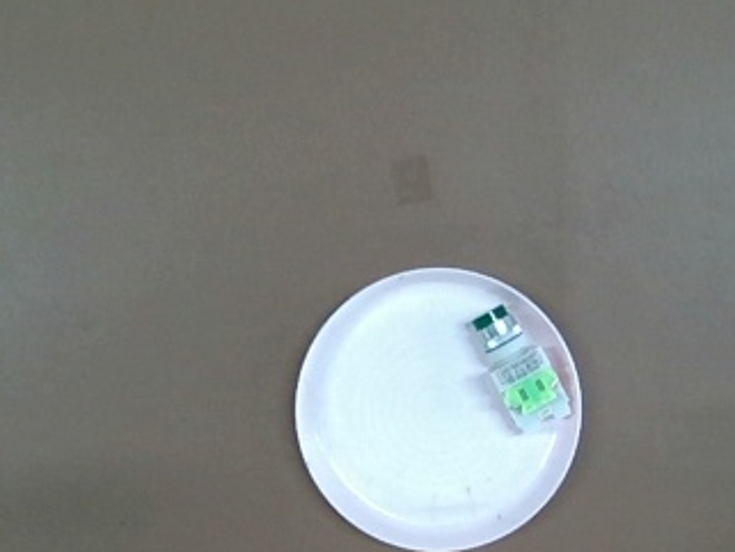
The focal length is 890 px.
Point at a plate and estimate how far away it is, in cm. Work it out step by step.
Pixel: (415, 454)
Endpoints: (439, 269), (439, 550)
Size in pixels = 550 - 269 = 281 px
Real size ≈ 18.4 cm
Depth = focal length × real size / size in pixels = 890 × 18.4 / 281 = 58.3 cm
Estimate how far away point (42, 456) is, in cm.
59.8
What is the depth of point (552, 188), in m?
0.569
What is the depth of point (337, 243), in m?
0.577
